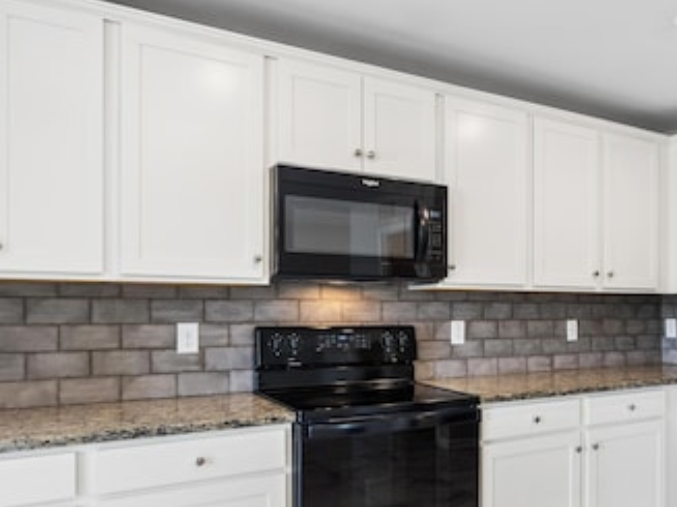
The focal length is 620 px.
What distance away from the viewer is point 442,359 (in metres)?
3.08

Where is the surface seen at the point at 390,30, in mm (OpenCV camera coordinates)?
(231, -902, 2622)

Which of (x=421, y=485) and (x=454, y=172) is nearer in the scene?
(x=421, y=485)

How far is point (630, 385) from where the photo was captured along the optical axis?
2768 millimetres

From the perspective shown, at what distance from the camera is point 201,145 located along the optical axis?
2.42 m

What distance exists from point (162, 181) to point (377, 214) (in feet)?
2.61

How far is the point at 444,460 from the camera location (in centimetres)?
234

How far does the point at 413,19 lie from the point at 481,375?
1736 mm

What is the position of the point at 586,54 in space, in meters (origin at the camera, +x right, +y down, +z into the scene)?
(1.12, -0.89, 2.70)

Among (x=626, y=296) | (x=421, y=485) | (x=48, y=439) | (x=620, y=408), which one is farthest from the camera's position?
(x=626, y=296)

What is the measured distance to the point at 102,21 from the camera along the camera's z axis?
233 centimetres

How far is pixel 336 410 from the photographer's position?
2.18m

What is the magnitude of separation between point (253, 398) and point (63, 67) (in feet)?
4.28

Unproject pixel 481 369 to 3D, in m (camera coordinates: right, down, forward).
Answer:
(0.76, 0.61, 3.16)

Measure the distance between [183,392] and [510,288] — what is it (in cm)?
149

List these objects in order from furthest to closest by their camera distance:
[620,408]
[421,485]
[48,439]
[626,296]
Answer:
[626,296] → [620,408] → [421,485] → [48,439]

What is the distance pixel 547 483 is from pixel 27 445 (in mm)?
1947

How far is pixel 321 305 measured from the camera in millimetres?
2834

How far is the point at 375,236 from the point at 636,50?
55.5 inches

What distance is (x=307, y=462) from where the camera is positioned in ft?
7.00

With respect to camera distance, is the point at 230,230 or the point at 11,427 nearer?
the point at 11,427

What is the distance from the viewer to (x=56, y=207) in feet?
7.38

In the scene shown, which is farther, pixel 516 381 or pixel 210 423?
pixel 516 381
